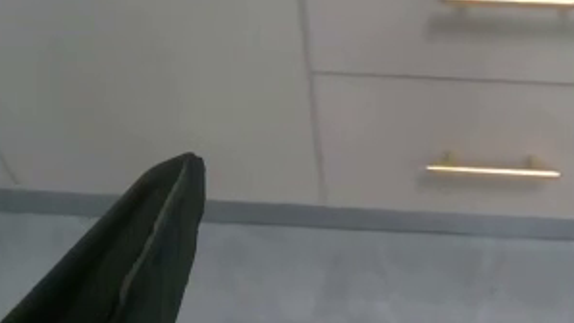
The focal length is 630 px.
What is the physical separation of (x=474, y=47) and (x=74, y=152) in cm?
50.3

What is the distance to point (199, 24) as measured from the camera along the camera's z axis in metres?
0.643

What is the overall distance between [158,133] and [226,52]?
158 millimetres

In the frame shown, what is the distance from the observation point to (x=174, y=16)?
0.642m

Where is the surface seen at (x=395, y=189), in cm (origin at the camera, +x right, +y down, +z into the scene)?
(13.9, 3.5, 78.6)

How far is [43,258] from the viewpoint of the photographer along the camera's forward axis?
86.7 cm

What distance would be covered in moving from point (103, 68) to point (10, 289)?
32.8 cm

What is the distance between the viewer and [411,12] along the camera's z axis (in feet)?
1.924

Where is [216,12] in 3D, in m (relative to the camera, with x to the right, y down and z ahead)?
(-0.063, -0.142, 0.629)

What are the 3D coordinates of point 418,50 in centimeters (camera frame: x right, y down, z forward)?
(13.2, -11.0, 61.8)

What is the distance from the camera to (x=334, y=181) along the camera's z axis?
2.601 feet

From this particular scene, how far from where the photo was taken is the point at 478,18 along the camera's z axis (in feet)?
1.895

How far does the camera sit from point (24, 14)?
0.674 metres

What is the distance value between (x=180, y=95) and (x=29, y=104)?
178mm

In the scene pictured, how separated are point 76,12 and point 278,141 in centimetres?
24.4

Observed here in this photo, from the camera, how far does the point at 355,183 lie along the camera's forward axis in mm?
789

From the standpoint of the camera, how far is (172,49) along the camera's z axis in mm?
674

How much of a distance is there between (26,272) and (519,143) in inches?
24.95
